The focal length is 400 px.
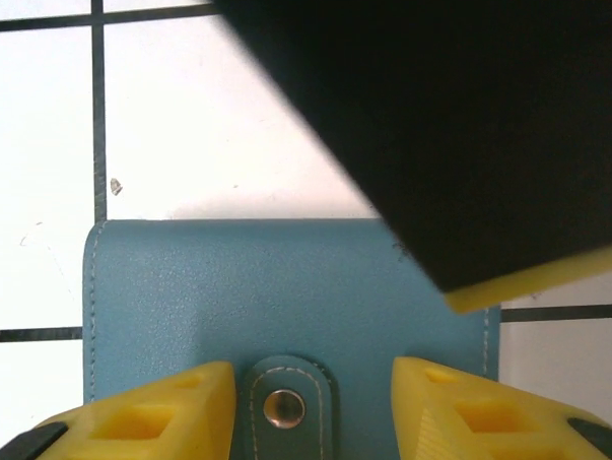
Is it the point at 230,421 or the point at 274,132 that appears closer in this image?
the point at 230,421

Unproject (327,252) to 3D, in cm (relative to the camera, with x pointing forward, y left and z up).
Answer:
(10.3, -0.5, -0.6)

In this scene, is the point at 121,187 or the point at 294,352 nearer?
the point at 294,352

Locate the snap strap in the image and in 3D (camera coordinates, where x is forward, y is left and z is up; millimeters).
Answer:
(283, 406), at (99, 6, -44)

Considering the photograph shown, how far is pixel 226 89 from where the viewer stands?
0.125 meters

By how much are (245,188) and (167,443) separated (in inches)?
3.10

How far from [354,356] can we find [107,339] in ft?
0.213

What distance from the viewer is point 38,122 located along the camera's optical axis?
5.02 inches

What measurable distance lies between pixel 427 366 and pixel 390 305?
0.021 meters

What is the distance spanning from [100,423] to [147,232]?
5.5 centimetres

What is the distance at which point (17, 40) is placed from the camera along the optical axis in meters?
0.130

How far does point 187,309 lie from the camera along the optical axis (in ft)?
0.339

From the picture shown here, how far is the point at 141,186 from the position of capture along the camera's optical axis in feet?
0.409

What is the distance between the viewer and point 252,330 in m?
0.102

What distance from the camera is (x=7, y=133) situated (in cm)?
12.8

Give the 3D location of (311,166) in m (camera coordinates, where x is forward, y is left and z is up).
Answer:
(0.123, -0.002, 0.019)

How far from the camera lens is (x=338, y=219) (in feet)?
0.365
